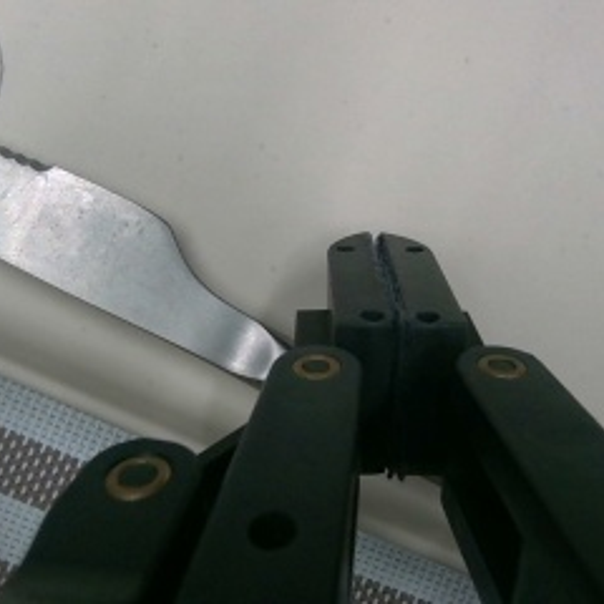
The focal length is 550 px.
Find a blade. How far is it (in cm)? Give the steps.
Location: (69, 232)
Edge pixels: (17, 267), (65, 172)
Span in pixels = √((65 − 17)² + (267 − 172)²) = 106 px
Real span ≈ 2.0 cm
Depth = focal length × real span ÷ span in pixels = 550 × 2.0 ÷ 106 = 10.4 cm
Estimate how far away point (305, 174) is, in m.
0.111
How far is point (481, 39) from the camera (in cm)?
11.6
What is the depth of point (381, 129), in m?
0.113
